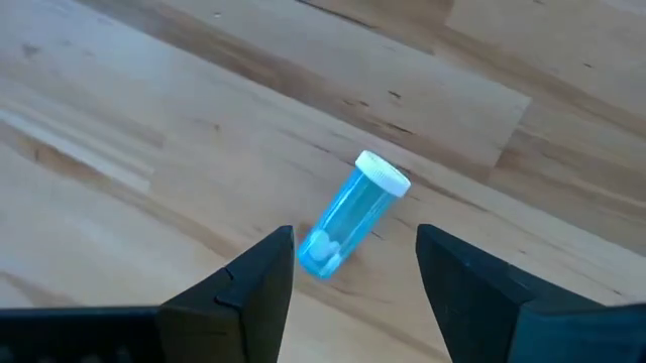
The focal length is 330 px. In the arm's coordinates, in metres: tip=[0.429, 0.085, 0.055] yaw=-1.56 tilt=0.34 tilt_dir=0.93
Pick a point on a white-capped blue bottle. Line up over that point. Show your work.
White-capped blue bottle: pixel (375, 186)
Spot straight below the gripper: (378, 206)
Offset right in the image ≈ -0.002 m
Offset up in the image ≈ 0.010 m
Image right, in the arm's axes = (cos(yaw), sin(yaw)) = (cos(-1.56), sin(-1.56)) = (0.011, -1.000)
Image up, in the arm's axes = (-sin(yaw), cos(yaw)) = (1.000, 0.011)
Move = offset right × image right + offset up × image up = -0.002 × (0.011, -1.000) + 0.010 × (1.000, 0.011) = (0.010, 0.002) m
Goal = tip + move = (0.429, 0.085) + (0.010, 0.002) = (0.439, 0.087) m
Distance to move = √(0.010² + 0.002²) = 0.010 m
Lined up already (within 0.02 m)? 0.010 < 0.02, so yes
